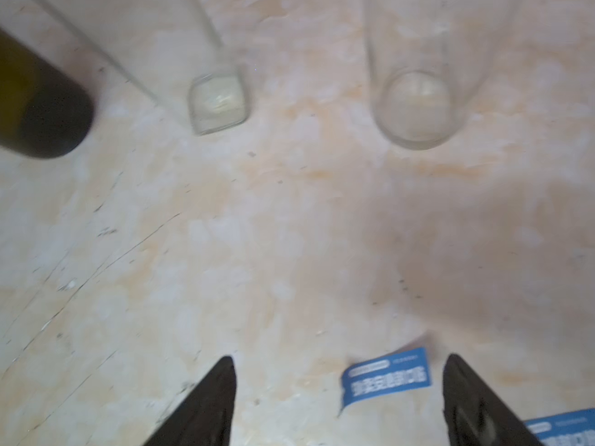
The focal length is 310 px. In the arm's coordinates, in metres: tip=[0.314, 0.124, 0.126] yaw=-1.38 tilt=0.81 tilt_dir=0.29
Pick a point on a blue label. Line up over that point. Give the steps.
Blue label: pixel (386, 377)
Where the gripper would land: (355, 346)
Error right in the picture ≈ 0.020 m
Error up in the picture ≈ -0.017 m
Picture right, in the arm's axes = (cos(yaw), sin(yaw)) = (cos(-1.38), sin(-1.38)) = (0.190, -0.982)
Picture up, in the arm's axes = (-sin(yaw), cos(yaw)) = (0.982, 0.190)
Move = error right · picture right + error up · picture up = 0.020 · (0.190, -0.982) + (-0.017) · (0.982, 0.190) = (-0.013, -0.023) m
Goal = tip + move = (0.314, 0.124) + (-0.013, -0.023) = (0.301, 0.101) m
Length of the move = √((-0.013)² + (-0.023)²) = 0.026 m
Lined up before the move (within 0.02 m)? 0.026 ≥ 0.02, so no
